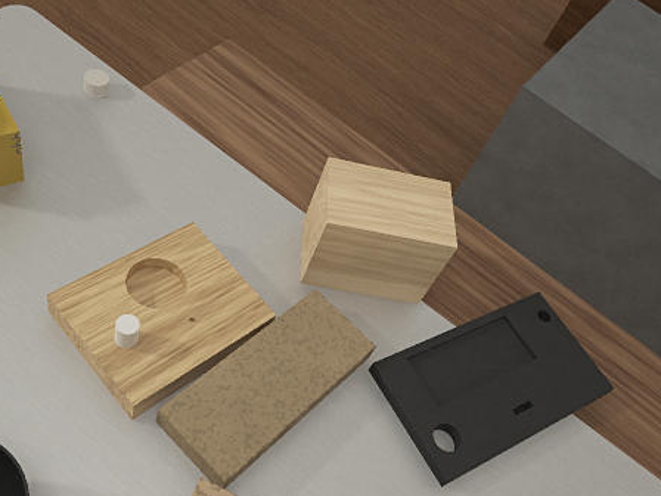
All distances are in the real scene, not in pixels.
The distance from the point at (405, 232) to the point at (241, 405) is 5.9 inches.
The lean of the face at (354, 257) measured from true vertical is 0 degrees.
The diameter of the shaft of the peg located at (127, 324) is 0.5 inches.
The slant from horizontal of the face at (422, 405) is 1 degree.
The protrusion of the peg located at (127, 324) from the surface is 0.6 inches.
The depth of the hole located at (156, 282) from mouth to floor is 0.4 inches.
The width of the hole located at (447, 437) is 0.7 inches.
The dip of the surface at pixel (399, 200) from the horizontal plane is 0 degrees.
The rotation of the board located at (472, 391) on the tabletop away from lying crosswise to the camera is 31 degrees.
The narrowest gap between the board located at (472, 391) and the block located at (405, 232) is 1.2 inches.
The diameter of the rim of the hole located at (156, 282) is 1.5 inches.
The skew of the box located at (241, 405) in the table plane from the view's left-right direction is 48 degrees.
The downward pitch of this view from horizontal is 49 degrees.
